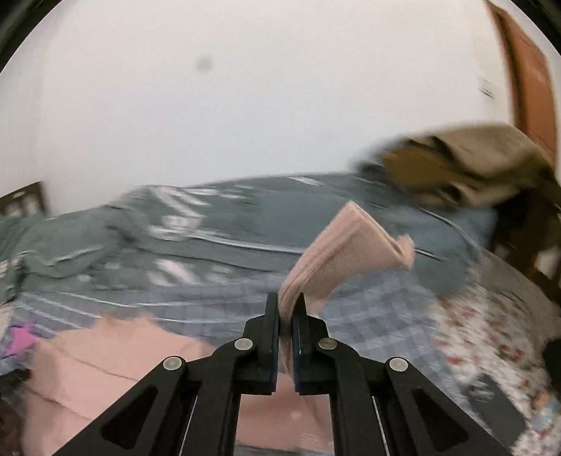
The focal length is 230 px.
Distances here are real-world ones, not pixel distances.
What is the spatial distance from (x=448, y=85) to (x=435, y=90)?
89 mm

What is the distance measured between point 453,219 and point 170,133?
87.5 cm

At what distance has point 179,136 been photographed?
2.326 ft

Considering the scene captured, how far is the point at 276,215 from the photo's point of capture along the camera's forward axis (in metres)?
0.473

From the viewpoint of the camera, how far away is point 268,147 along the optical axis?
2.418 ft

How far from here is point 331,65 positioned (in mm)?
618

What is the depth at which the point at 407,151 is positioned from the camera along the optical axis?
373mm

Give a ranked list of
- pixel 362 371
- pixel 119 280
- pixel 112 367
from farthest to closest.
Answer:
pixel 119 280 → pixel 112 367 → pixel 362 371

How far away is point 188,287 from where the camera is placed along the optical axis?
40.0 centimetres

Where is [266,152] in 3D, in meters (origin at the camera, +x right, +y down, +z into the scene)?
(-0.047, -0.253, 0.741)

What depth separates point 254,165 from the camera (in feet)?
2.476

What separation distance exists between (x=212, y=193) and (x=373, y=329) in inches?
18.78

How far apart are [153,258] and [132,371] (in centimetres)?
23.9

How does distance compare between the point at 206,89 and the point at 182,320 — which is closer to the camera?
the point at 182,320

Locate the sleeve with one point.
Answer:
(340, 255)

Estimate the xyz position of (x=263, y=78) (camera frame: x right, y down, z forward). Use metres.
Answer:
(-0.057, -0.495, 0.641)

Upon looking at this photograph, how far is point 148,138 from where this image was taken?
2.305 feet

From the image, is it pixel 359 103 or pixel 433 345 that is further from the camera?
pixel 359 103
